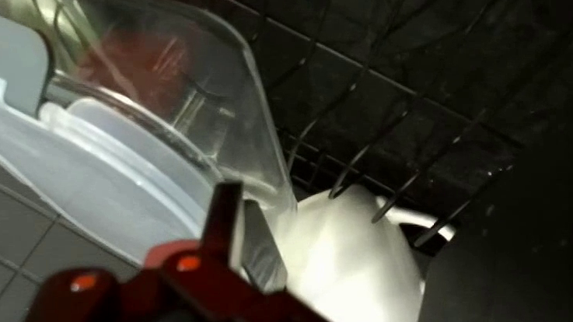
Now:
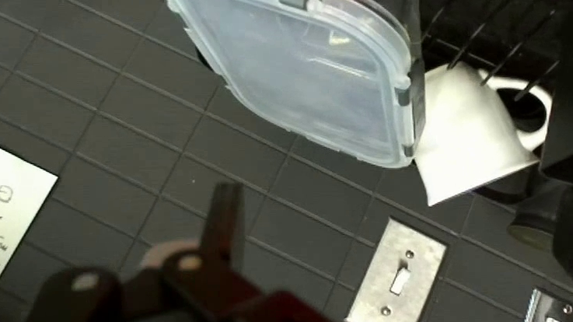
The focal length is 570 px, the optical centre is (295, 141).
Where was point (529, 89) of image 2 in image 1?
[438, 228]
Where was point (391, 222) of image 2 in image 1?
out of view
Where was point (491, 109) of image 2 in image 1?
[389, 252]
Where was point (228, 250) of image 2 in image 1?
on the gripper
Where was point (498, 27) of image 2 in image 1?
[402, 146]
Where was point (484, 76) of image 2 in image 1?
[382, 206]
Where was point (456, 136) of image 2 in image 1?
[344, 286]
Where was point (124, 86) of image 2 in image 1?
out of view
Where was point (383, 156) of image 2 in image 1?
hidden
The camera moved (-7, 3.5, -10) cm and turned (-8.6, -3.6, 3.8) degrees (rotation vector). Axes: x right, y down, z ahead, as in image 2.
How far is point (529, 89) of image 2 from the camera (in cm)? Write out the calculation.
Match in image 1: (438, 228)
Lens distortion: small
Corrected for the turn = (438, 228) rotated by (8.6, 3.6, -3.8) degrees = (478, 132)
Parallax in x = 478 - 529 = -51 px
Pixels from centre = 478 - 295 = 183 px
Depth = (focal length * move right - pixels from centre * move ahead) / parallax = (570 * (-7) - 183 * (-10)) / (-51) = (-3990 - (-1830)) / (-51) = -2160 / (-51) = 42.4 cm
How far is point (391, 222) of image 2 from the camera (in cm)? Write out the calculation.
Match in image 1: out of view, so can't triangulate
Estimated depth ≈ 57.9 cm
